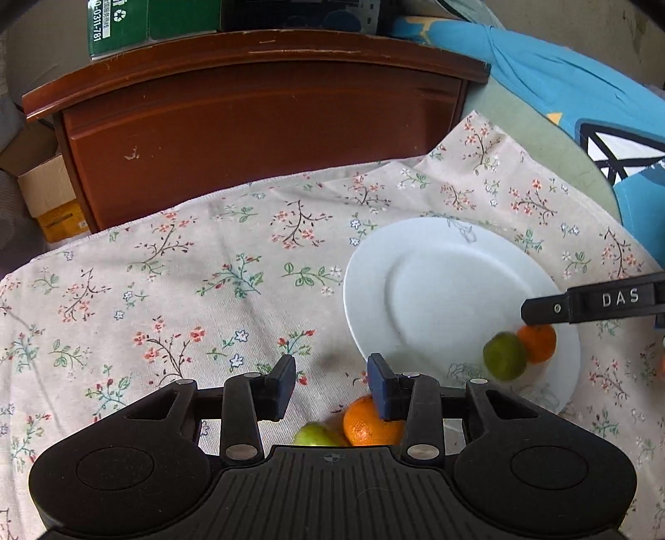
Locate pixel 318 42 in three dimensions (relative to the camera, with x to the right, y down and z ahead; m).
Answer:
(-0.013, -0.207, 0.203)

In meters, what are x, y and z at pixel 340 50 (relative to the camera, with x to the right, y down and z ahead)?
(0.006, -0.208, 0.215)

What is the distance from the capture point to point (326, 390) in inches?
6.99

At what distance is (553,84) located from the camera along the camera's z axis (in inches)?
8.27

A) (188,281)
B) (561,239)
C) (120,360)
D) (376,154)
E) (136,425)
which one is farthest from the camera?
(376,154)

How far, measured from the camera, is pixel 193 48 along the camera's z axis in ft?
0.548

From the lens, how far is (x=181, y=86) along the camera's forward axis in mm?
196

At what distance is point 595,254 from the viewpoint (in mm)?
229

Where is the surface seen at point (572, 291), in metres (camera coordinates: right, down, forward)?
(0.121, 0.002, 0.123)

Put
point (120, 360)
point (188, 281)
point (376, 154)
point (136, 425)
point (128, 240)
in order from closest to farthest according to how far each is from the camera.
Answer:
1. point (136, 425)
2. point (120, 360)
3. point (188, 281)
4. point (128, 240)
5. point (376, 154)

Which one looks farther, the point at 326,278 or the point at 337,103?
the point at 337,103

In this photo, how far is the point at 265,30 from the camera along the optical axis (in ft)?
0.588

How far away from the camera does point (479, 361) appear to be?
193 mm

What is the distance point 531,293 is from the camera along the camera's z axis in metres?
0.235

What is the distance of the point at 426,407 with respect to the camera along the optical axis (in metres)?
0.082

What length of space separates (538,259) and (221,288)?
315 mm

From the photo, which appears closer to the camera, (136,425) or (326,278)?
(136,425)

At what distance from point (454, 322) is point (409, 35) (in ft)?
1.494

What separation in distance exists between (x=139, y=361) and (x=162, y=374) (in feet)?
0.070

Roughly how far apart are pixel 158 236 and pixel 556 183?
38.6 centimetres

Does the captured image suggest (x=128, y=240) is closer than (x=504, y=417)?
No

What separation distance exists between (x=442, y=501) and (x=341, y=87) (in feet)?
1.041

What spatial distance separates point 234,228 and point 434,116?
272 millimetres
